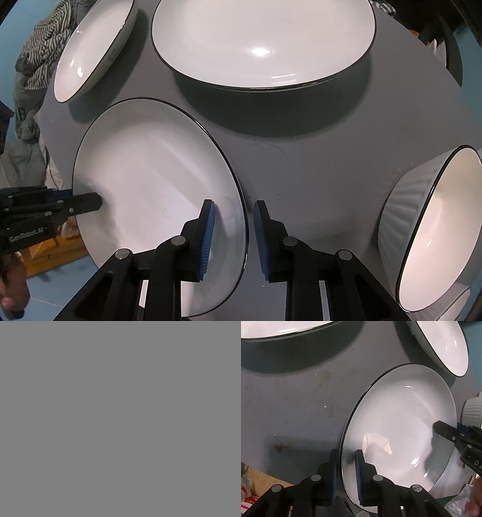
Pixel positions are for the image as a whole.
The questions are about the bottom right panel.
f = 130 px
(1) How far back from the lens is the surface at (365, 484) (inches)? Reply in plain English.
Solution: As far as I can tell, the surface at (365, 484) is 2.9 in from the camera.
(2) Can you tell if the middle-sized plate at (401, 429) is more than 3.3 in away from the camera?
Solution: Yes
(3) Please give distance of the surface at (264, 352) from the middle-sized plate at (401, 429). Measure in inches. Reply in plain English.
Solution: distance from the surface at (264, 352) to the middle-sized plate at (401, 429) is roughly 6.6 in
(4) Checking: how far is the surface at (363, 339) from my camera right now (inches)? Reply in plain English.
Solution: The surface at (363, 339) is at a depth of 4.7 in.
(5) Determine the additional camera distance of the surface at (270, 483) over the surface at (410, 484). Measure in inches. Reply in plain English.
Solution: The depth offset of the surface at (270, 483) relative to the surface at (410, 484) is 20.2 in.
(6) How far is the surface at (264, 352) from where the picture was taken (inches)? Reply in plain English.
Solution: Measured from the camera, the surface at (264, 352) is 3.3 in away.
